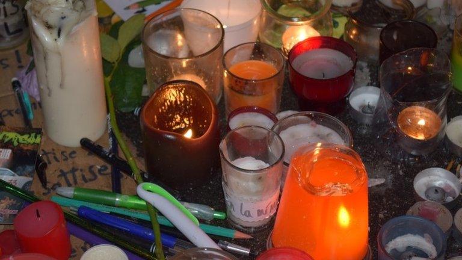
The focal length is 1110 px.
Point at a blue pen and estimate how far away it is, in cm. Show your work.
Location: (124, 225)
Endpoints: (78, 209), (175, 243)
Span in the image = √((175 - 78)² + (243 - 209)²) = 103 px
True span ≈ 8.3 cm
Distance = focal length × true span / span in the image = 1110 × 8.3 / 103 = 89.4 cm
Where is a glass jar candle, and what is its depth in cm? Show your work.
Location: (184, 49)
Endpoints: (147, 24), (220, 74)
Span in the image = √((220 - 147)² + (74 - 24)²) = 88 px
True span ≈ 7.8 cm
Distance = focal length × true span / span in the image = 1110 × 7.8 / 88 = 98.4 cm
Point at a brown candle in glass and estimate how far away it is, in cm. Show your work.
Location: (180, 135)
Endpoints: (178, 80), (183, 188)
Span in the image = √((183 - 178)² + (188 - 80)²) = 108 px
True span ≈ 8.8 cm
Distance = focal length × true span / span in the image = 1110 × 8.8 / 108 = 90.4 cm
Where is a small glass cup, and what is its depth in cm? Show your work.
Location: (415, 99)
Endpoints: (413, 154), (418, 48)
Span in the image = √((418 - 413)² + (154 - 48)²) = 106 px
True span ≈ 9.0 cm
Distance = focal length × true span / span in the image = 1110 × 9.0 / 106 = 94.2 cm
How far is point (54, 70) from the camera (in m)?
0.91
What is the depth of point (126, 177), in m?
0.94
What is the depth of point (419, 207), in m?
0.89
